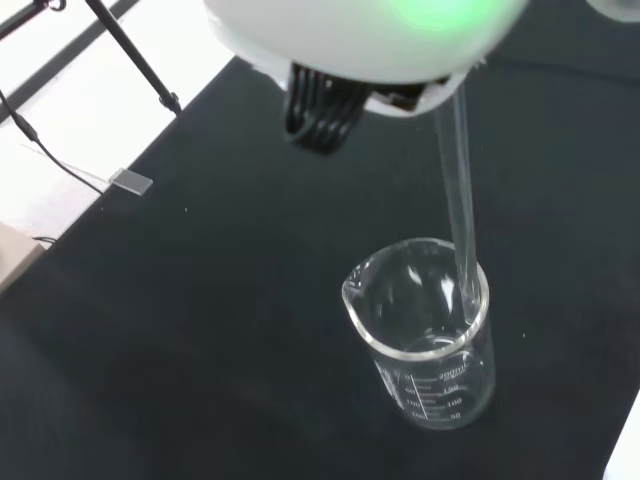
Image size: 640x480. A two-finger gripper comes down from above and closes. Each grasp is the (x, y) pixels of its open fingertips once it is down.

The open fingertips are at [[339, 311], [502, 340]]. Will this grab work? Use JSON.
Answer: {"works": true}

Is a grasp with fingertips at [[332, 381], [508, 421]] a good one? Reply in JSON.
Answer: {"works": false, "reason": "slips"}

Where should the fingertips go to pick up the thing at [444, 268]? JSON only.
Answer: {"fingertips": [[340, 342], [504, 299]]}

